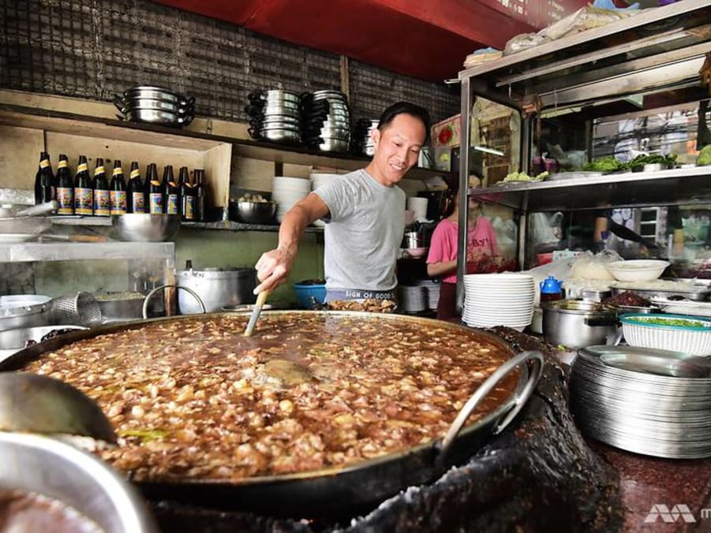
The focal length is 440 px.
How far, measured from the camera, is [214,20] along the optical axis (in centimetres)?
399

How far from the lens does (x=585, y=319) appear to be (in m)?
2.29

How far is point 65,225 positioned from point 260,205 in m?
1.49

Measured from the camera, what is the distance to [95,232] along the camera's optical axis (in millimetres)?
3205

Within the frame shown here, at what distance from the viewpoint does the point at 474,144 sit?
3.34 m

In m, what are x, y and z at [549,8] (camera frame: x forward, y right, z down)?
(5.54, 2.30, -3.10)

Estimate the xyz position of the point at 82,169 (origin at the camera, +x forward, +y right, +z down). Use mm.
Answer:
(3251, -2126, -752)

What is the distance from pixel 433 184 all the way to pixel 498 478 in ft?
17.5

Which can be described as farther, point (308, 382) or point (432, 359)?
point (432, 359)

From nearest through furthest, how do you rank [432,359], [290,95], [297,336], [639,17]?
[432,359]
[297,336]
[639,17]
[290,95]

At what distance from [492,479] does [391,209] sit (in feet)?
8.19

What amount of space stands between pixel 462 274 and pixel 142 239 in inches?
89.6

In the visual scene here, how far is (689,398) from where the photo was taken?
1.24 meters

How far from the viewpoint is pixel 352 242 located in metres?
2.99

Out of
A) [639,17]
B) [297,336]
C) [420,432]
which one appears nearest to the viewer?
[420,432]

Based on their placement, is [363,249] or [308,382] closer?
[308,382]

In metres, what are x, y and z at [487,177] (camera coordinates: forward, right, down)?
(3.55, 1.01, -0.70)

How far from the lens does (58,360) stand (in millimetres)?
1396

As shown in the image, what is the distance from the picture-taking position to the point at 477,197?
10.9 feet

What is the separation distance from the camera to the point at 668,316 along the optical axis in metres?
2.32

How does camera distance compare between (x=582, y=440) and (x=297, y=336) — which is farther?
(x=297, y=336)

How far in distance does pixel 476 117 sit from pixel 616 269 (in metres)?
1.51

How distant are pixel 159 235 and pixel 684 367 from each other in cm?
287
